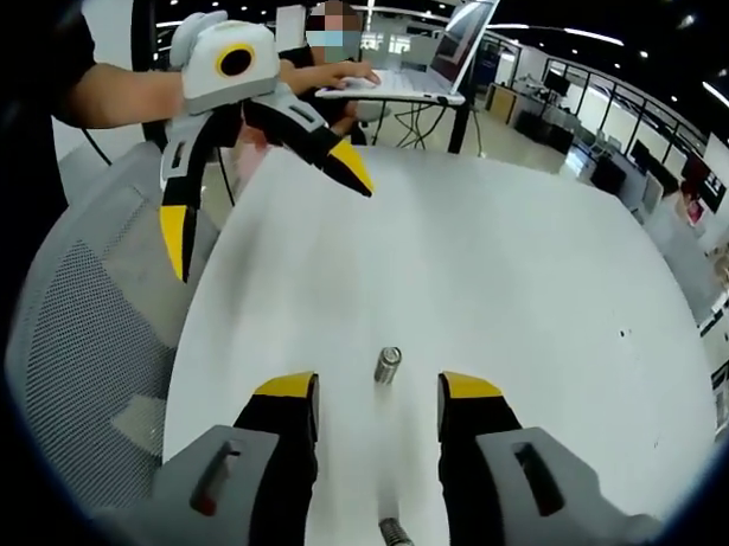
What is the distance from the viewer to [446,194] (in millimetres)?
408

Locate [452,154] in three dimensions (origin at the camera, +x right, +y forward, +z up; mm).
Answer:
(215, 544, 291)

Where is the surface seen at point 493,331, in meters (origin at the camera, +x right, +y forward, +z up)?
(0.138, 0.239, -0.063)

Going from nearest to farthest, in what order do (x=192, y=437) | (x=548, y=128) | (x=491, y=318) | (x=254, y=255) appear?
1. (x=192, y=437)
2. (x=491, y=318)
3. (x=254, y=255)
4. (x=548, y=128)

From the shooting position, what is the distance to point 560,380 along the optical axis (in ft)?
0.641

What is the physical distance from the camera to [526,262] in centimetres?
31.1

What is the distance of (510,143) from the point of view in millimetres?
2951

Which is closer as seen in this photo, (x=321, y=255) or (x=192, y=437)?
(x=192, y=437)

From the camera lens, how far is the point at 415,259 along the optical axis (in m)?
0.301

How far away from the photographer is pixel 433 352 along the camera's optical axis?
0.735ft

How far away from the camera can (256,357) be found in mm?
211

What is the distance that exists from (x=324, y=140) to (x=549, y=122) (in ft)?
17.024

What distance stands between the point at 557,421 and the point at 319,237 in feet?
1.174

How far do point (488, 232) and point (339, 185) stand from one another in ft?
0.836

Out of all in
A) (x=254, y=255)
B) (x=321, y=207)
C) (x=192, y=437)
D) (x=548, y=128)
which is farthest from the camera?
(x=548, y=128)

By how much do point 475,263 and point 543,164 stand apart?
11.890 feet

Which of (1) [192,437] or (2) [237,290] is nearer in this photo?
(1) [192,437]

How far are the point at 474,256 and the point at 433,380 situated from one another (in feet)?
0.594

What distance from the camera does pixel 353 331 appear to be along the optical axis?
0.775 ft

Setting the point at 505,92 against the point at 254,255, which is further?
the point at 505,92

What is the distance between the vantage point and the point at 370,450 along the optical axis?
163 millimetres

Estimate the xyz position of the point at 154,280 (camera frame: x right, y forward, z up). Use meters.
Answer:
(-0.240, 0.213, -0.010)
